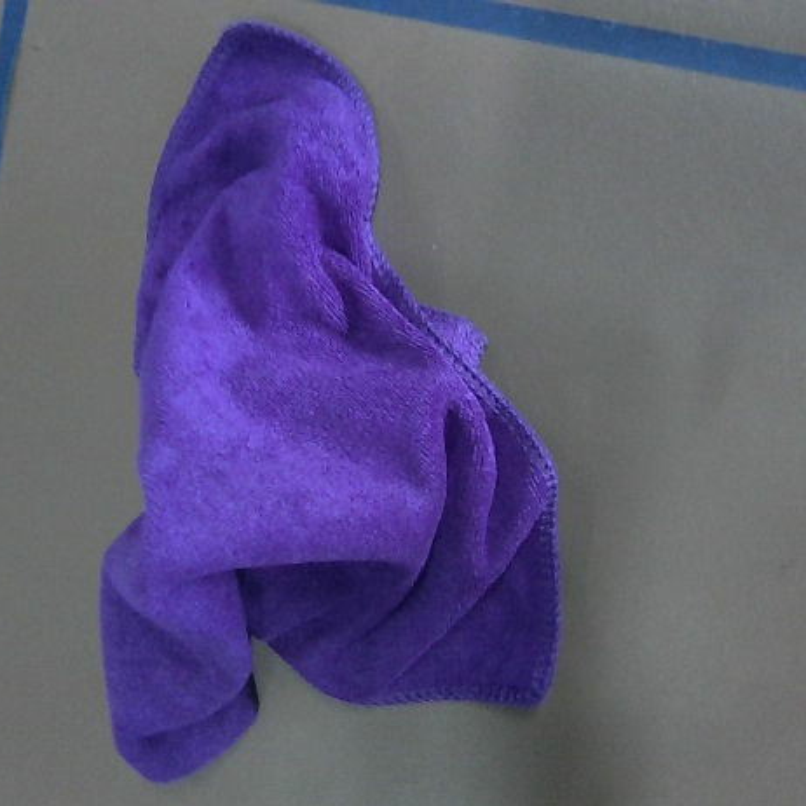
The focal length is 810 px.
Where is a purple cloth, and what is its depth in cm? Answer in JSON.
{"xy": [351, 496], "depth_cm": 22.5}
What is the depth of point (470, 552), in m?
0.255
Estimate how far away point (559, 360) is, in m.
0.268
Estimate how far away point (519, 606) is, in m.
0.273
